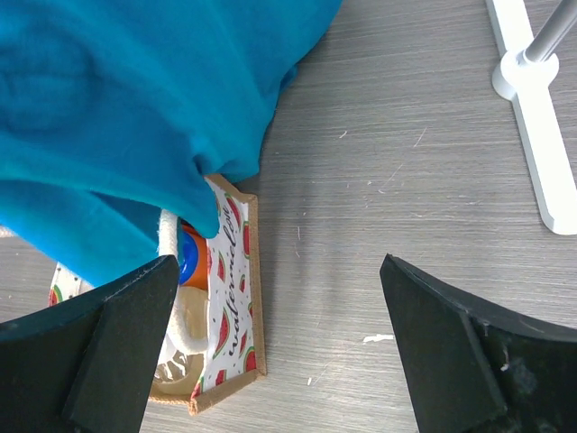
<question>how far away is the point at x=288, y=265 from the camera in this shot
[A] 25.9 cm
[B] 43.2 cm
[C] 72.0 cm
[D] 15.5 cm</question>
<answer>[B] 43.2 cm</answer>
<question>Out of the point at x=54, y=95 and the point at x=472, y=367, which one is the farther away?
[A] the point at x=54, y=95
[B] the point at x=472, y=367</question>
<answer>[A] the point at x=54, y=95</answer>
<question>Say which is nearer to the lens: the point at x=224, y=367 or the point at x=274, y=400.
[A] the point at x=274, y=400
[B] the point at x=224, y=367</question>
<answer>[B] the point at x=224, y=367</answer>
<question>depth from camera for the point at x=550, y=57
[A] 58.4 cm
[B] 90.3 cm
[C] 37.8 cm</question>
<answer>[C] 37.8 cm</answer>
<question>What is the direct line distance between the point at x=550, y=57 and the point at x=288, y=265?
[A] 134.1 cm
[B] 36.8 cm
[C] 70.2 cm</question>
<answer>[B] 36.8 cm</answer>
